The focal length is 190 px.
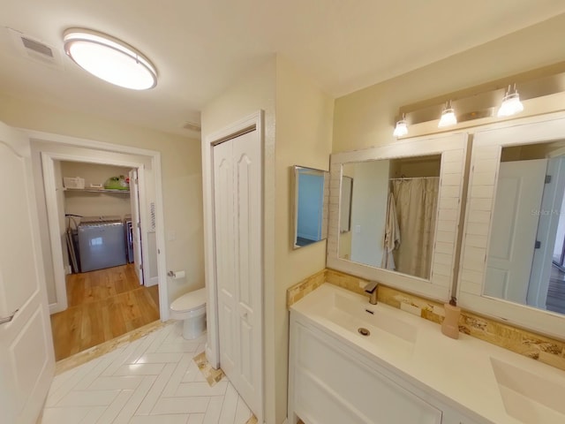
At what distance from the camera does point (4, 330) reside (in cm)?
105

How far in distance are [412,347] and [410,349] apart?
0.07 ft

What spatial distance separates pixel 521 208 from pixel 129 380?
2.94 metres

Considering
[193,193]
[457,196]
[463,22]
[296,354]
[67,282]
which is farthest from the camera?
[67,282]

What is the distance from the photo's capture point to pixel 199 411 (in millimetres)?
1412

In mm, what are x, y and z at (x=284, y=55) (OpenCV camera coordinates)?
(12, -854, 1049)

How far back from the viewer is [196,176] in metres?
2.56

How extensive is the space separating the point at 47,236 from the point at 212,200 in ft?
8.58

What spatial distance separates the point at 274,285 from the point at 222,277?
2.12ft

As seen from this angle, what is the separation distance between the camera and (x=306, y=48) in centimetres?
100

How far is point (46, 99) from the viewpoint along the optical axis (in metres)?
1.51

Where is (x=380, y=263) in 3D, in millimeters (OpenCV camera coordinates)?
(702, 368, 1372)

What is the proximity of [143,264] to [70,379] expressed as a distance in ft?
6.25

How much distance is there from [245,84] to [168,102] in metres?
0.77

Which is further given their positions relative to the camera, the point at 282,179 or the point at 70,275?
the point at 70,275

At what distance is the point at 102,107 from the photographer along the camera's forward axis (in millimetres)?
1651

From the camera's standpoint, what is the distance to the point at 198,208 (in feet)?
8.54

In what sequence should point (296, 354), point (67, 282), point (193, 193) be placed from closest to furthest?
point (296, 354), point (193, 193), point (67, 282)

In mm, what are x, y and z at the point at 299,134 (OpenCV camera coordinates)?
(110, -495, 1233)

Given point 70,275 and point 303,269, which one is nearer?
point 303,269

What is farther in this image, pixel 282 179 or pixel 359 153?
pixel 359 153

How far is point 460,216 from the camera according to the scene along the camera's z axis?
42.0 inches

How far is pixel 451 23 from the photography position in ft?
2.81
